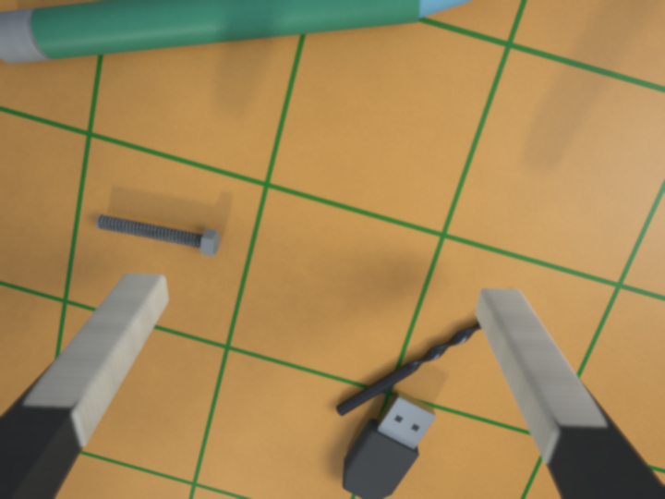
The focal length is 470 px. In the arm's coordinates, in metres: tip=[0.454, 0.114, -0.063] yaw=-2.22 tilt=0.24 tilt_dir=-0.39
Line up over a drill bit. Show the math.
Drill bit: pixel (404, 371)
Going straight down, the gripper lands at: (329, 269)
Offset right in the image: about 0.022 m
Offset up in the image: about -0.027 m
Image right, in the arm's axes = (cos(yaw), sin(yaw)) = (cos(-2.22), sin(-2.22)) = (-0.605, -0.797)
Image up, in the arm's axes = (-sin(yaw), cos(yaw)) = (0.797, -0.605)
Move = offset right * image right + offset up * image up = 0.022 * (-0.605, -0.797) + (-0.027) * (0.797, -0.605) = (-0.035, -0.001) m
Target = tip + move = (0.454, 0.114) + (-0.035, -0.001) = (0.419, 0.113) m
Length of the move = sqrt((-0.035)^2 + (-0.001)^2) = 0.035 m
Lined up already (within 0.02 m)? 0.035 >= 0.02, so no
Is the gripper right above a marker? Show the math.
Marker: pixel (187, 23)
Going straight down, the gripper lands at: (329, 269)
Offset right in the image: about -0.033 m
Offset up in the image: about 0.058 m
Image right, in the arm's axes = (cos(yaw), sin(yaw)) = (cos(-2.22), sin(-2.22)) = (-0.605, -0.797)
Image up, in the arm's axes = (-sin(yaw), cos(yaw)) = (0.797, -0.605)
Move = offset right * image right + offset up * image up = -0.033 * (-0.605, -0.797) + 0.058 * (0.797, -0.605) = (0.066, -0.009) m
Target = tip + move = (0.454, 0.114) + (0.066, -0.009) = (0.520, 0.105) m
Length of the move = sqrt(0.066^2 + (-0.009)^2) = 0.067 m
Lined up (within 0.02 m)? 0.067 >= 0.02, so no
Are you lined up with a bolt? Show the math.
Bolt: pixel (163, 233)
Going straight down, the gripper lands at: (329, 269)
Offset right in the image: about -0.043 m
Offset up in the image: about 0.009 m
Image right, in the arm's axes = (cos(yaw), sin(yaw)) = (cos(-2.22), sin(-2.22)) = (-0.605, -0.797)
Image up, in the arm's axes = (-sin(yaw), cos(yaw)) = (0.797, -0.605)
Move = offset right * image right + offset up * image up = -0.043 * (-0.605, -0.797) + 0.009 * (0.797, -0.605) = (0.033, 0.029) m
Target = tip + move = (0.454, 0.114) + (0.033, 0.029) = (0.487, 0.143) m
Length of the move = sqrt(0.033^2 + 0.029^2) = 0.044 m
Lined up (within 0.02 m)? 0.044 >= 0.02, so no
